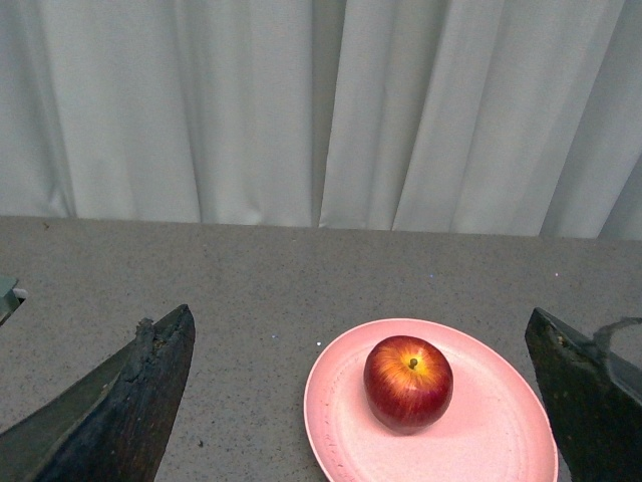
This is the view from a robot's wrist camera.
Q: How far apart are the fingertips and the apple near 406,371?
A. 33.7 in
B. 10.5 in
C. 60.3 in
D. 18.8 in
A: B. 10.5 in
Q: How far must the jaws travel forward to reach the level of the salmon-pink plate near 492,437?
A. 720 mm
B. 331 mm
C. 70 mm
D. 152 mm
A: D. 152 mm
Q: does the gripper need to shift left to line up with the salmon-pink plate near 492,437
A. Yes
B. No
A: B. No
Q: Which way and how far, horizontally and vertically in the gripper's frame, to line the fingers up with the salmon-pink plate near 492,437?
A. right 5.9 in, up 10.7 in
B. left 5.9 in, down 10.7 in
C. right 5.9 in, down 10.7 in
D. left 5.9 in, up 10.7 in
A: C. right 5.9 in, down 10.7 in
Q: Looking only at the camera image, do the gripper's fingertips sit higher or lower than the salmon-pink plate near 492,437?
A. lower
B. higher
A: B. higher
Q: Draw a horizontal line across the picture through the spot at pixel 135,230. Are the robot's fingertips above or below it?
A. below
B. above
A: A. below
